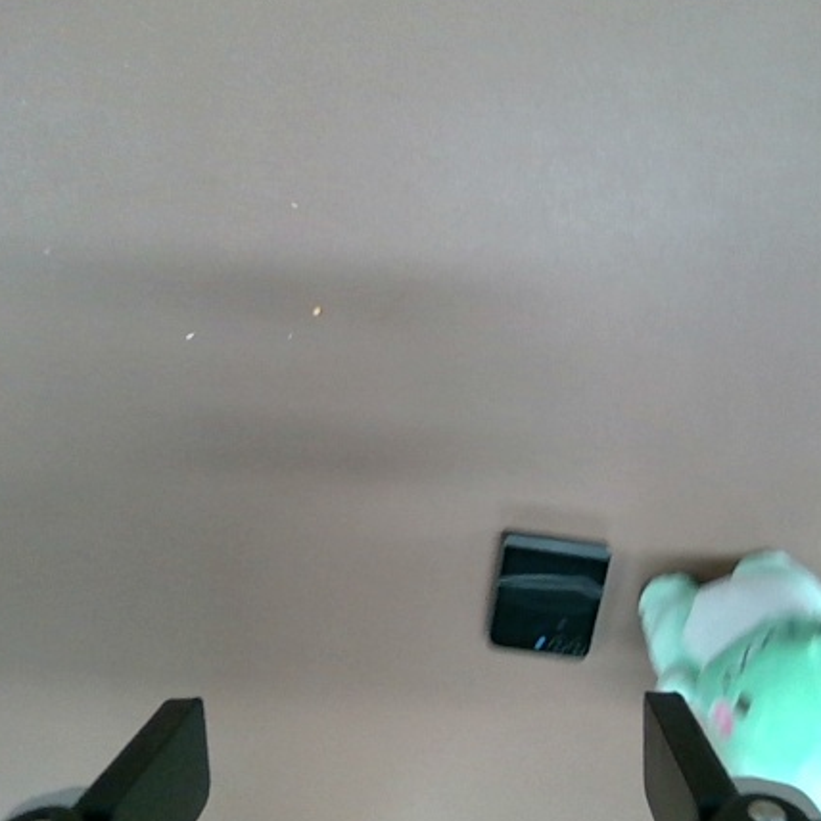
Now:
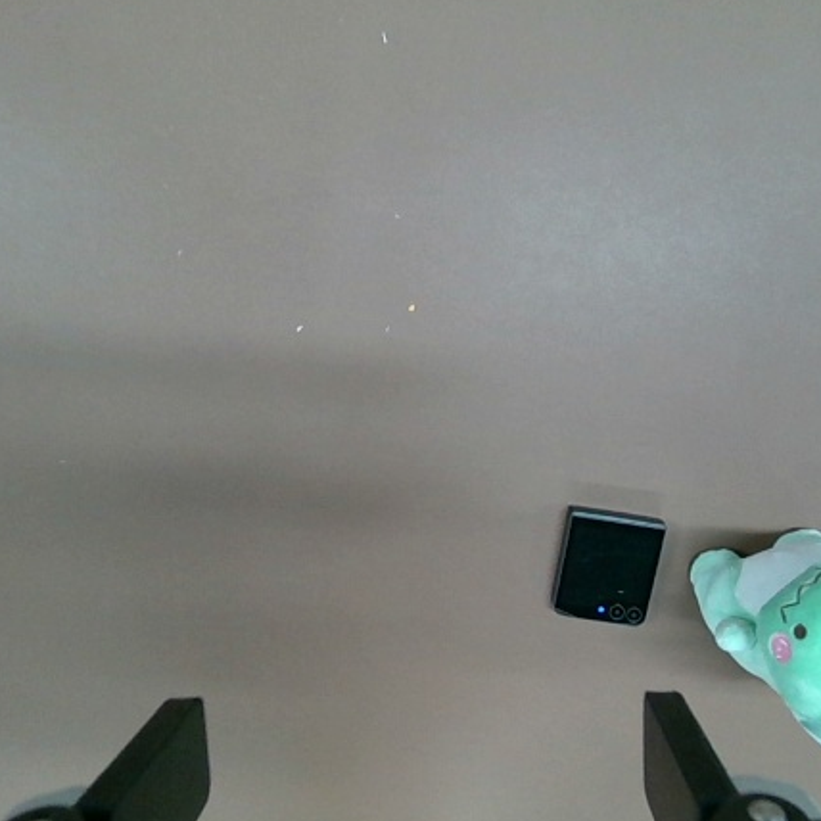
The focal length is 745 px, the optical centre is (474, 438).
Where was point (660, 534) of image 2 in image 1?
[604, 563]
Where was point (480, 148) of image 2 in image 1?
[386, 123]
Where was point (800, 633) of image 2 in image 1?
[744, 704]
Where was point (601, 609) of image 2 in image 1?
[540, 641]
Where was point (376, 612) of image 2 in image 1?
[295, 644]
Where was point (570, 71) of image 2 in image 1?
[490, 28]
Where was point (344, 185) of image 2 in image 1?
[229, 169]
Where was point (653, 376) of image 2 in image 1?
[595, 386]
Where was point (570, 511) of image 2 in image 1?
[504, 537]
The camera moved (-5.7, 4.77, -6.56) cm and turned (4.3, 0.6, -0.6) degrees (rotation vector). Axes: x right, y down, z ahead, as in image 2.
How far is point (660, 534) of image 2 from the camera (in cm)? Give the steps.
In image 1: (604, 563)
Lens distortion: small
Without the rotation = (604, 563) rotated by (-4.3, -0.6, 0.6) degrees = (596, 622)
Parallax in y = 622 − 534 = 88 px
Pixels from centre = 622 − 438 = 184 px
Depth = (focal length × move down − pixels from centre × move ahead) ÷ parallax = (745 × 4.77 − 184 × (-6.56)) ÷ 88 = (3553.65 − (-1207.04)) ÷ 88 = 4760.69 ÷ 88 = 54.1 cm
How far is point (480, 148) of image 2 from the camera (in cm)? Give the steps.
In image 1: (386, 123)
Lens distortion: small
Without the rotation = (386, 123) rotated by (-4.3, -0.6, 0.6) degrees = (384, 186)
Parallax in x = 384 − 480 = -96 px
Pixels from centre = 384 − 474 = -90 px
Depth = (focal length × move right − pixels from centre × move ahead) ÷ parallax = (745 × (-5.7) − (-90) × (-6.56)) ÷ (-96) = (-4246.5 − 590.4) ÷ (-96) = -4836.9 ÷ (-96) = 50.4 cm
